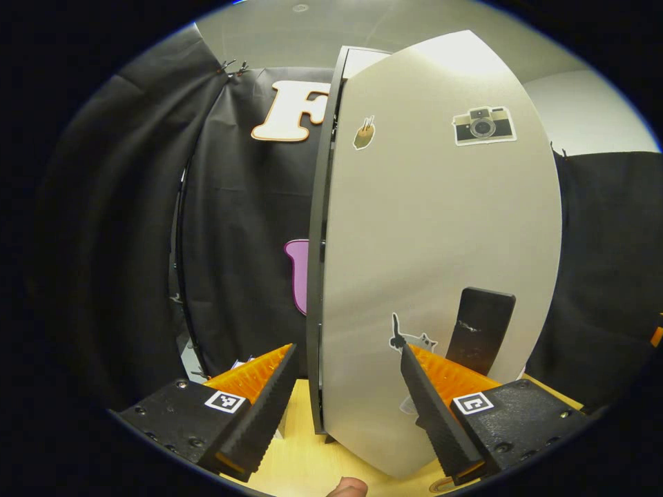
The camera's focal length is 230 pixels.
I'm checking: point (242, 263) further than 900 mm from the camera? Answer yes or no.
no
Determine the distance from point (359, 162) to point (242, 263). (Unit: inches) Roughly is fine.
I get 20 in.
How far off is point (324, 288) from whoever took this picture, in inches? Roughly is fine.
Estimated at 11 in.
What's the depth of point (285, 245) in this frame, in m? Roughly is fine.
It's 0.62 m away.
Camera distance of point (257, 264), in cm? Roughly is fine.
Roughly 62 cm.
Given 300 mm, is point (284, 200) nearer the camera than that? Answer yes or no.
no
